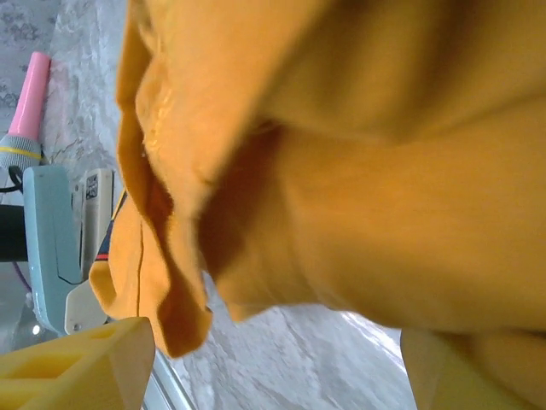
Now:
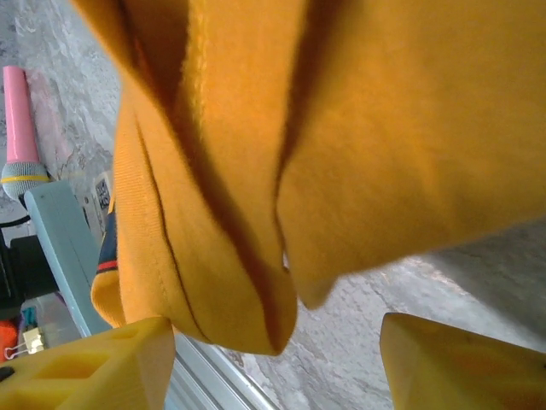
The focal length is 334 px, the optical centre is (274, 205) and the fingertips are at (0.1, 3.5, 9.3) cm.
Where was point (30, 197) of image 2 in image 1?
[29, 174]
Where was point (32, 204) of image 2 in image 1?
[30, 180]
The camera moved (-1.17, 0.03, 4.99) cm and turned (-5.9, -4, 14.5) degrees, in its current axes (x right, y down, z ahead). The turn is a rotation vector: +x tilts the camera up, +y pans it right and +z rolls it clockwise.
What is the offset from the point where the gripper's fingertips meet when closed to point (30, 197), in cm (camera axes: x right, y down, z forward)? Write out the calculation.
In image 1: (29, 174)
Lens distortion: small
Corrected for the turn = (29, 174) rotated by (5.9, 4, -14.5) degrees = (58, 199)
Parallax in x = 58 - 30 = 28 px
Pixels from centre = 58 - 274 = -216 px
Depth = (focal length * move right - pixels from centre * move ahead) / parallax = (334 * (-1.17) - (-216) * 4.99) / 28 = (-390.78 - (-1077.84)) / 28 = 687.06 / 28 = 24.5 cm
Right of the camera ~ -18.1 cm
Down from the camera ~ -0.6 cm
From the fingertips = (right, down, depth) - fingertips = (-18.1, -0.6, 24.5) - (0.1, 3.5, 9.3) = (-18.2, -4.1, 15.2) cm
Would closing now pinch that exact spot? no
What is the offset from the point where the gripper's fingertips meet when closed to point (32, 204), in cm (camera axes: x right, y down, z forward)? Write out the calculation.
In image 1: (30, 180)
Lens distortion: small
Corrected for the turn = (30, 180) rotated by (5.9, 4, -14.5) degrees = (60, 204)
Parallax in x = 60 - 32 = 28 px
Pixels from centre = 60 - 274 = -214 px
Depth = (focal length * move right - pixels from centre * move ahead) / parallax = (334 * (-1.17) - (-214) * 4.99) / 28 = (-390.78 - (-1067.86)) / 28 = 677.08 / 28 = 24.2 cm
Right of the camera ~ -17.7 cm
Down from the camera ~ -0.1 cm
From the fingertips = (right, down, depth) - fingertips = (-17.7, -0.1, 24.2) - (0.1, 3.5, 9.3) = (-17.8, -3.6, 14.9) cm
Would closing now pinch that exact spot? no
